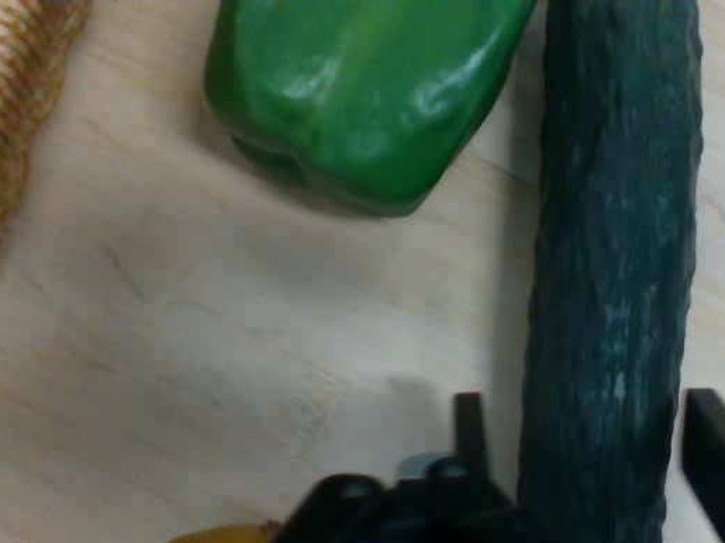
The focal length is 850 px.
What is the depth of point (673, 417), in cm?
20.2
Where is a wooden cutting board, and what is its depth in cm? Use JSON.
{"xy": [209, 350], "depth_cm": 22.6}
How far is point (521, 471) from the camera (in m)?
0.208
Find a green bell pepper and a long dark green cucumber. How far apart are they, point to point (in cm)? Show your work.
Green bell pepper: pixel (356, 85), depth ≈ 18.1 cm
Long dark green cucumber: pixel (608, 283), depth ≈ 19.7 cm
Difference in the image plane ≈ 7.0 cm
Depth difference = 19.7 - 18.1 = 1.6 cm
Total distance = sqrt(difference in the image plane^2 + depth difference^2) = sqrt(7.0^2 + 1.6^2) = 7.2 cm
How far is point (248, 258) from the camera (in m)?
0.229
